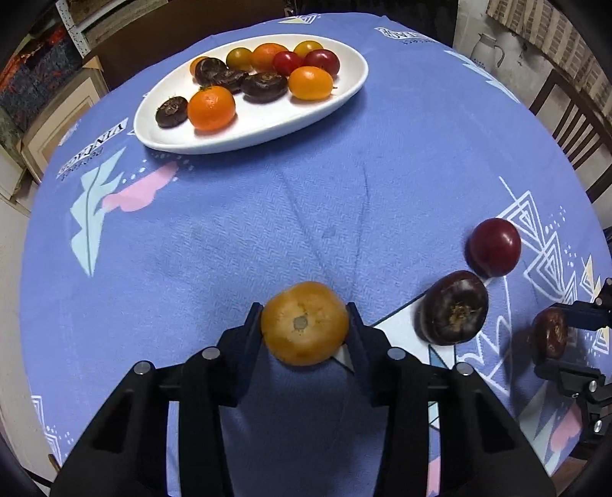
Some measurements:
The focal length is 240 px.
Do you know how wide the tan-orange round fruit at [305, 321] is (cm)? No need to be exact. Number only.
4
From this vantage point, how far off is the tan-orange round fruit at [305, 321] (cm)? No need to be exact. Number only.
10
